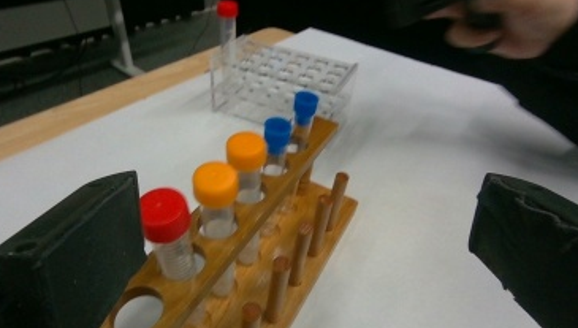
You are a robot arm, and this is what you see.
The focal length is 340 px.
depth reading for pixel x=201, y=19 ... 2504 mm
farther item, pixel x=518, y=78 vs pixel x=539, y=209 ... pixel x=518, y=78
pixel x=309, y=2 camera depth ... 1311 mm
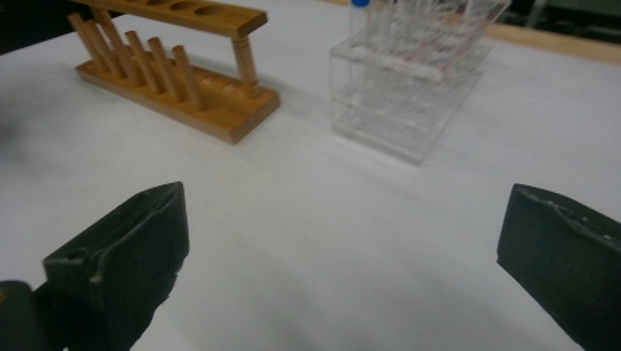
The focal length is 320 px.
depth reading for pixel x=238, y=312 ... 171 mm
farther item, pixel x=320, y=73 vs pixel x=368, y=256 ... pixel x=320, y=73
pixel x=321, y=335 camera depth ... 160 mm
